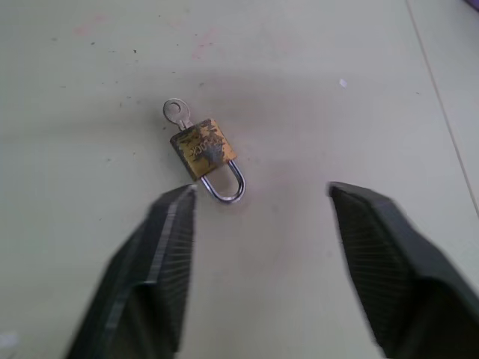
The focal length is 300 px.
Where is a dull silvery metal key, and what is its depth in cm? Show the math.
Pixel: (202, 146)
Edges: (172, 99), (235, 201)
Apparent span = √((235 - 172)² + (201 - 99)²) = 120 px
Physical span ≈ 5.5 cm
Depth = focal length · physical span / apparent span = 300 · 5.5 / 120 = 13.8 cm
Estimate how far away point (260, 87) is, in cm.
15.8
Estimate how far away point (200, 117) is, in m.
0.14
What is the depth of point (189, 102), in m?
0.14
